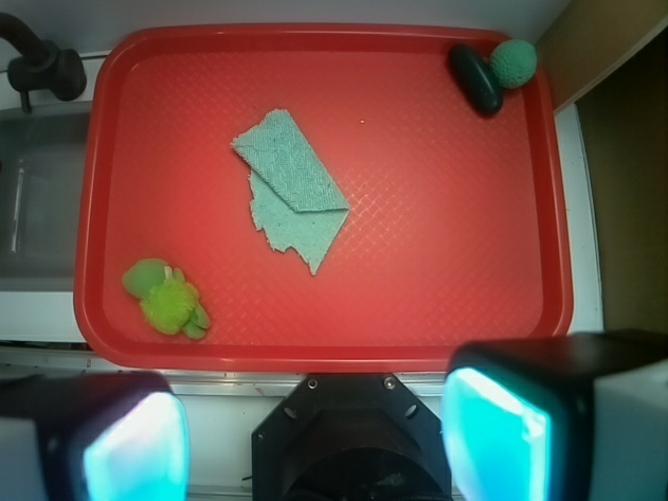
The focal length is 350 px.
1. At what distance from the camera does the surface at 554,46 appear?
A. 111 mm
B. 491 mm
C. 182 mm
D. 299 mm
D. 299 mm
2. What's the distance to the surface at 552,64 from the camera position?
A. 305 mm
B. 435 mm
A. 305 mm
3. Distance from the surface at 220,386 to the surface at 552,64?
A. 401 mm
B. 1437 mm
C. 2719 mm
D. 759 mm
A. 401 mm
